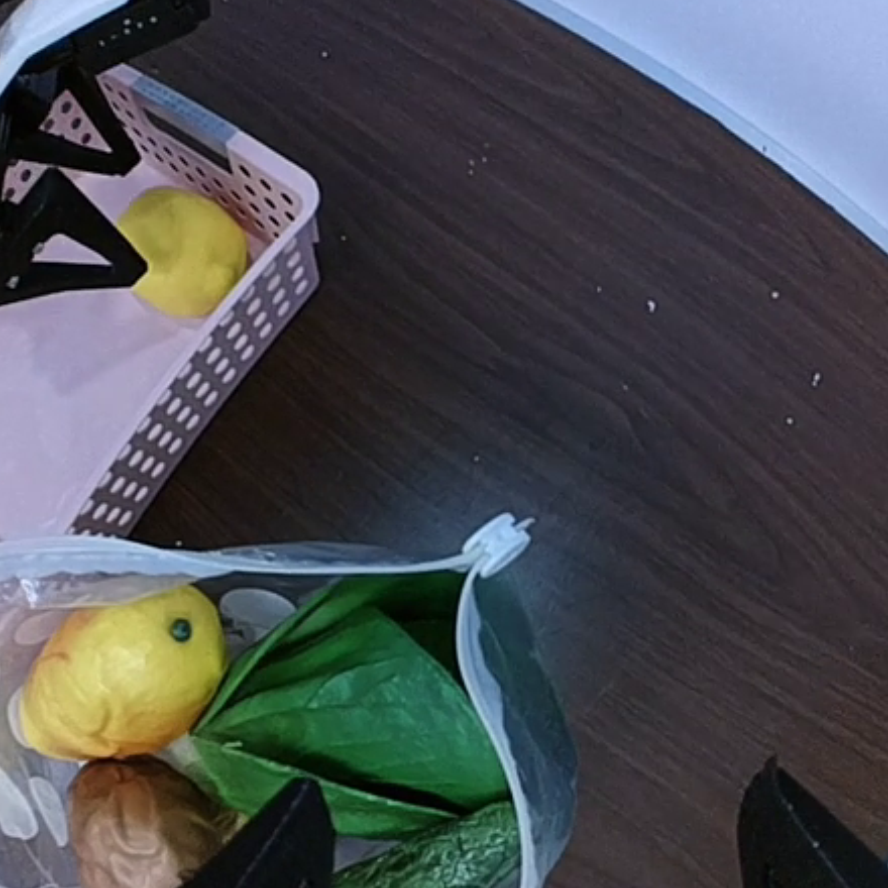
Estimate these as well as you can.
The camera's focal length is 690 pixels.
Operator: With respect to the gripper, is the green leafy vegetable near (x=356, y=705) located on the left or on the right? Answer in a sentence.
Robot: To grasp the green leafy vegetable near (x=356, y=705), the jaws have to slide left.
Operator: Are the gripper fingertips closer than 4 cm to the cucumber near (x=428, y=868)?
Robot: Nope.
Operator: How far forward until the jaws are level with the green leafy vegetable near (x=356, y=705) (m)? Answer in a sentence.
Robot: The along-axis distance from the fingertips to the green leafy vegetable near (x=356, y=705) works out to 0.06 m.
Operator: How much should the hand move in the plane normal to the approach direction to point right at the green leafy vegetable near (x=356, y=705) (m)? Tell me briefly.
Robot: You'd move 0.05 m to the left and 0.04 m down.
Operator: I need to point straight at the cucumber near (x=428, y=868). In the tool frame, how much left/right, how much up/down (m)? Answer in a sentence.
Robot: The gripper should go 0.03 m to the left and 0.07 m down.
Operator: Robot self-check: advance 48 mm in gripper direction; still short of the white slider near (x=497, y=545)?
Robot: Yep.
